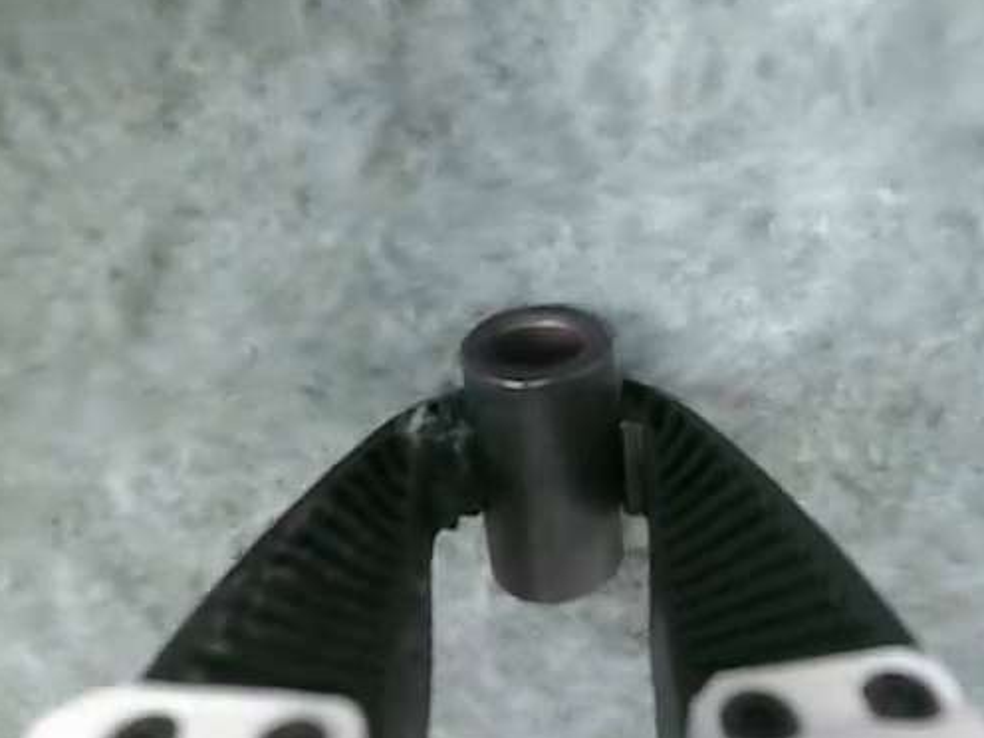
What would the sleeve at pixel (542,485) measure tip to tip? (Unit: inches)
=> Around 1.5 inches long.
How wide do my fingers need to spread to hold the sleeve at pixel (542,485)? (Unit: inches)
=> I'd put it at 0.7 inches.
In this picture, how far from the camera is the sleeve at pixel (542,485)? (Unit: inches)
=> Roughly 4.2 inches from the viewpoint.
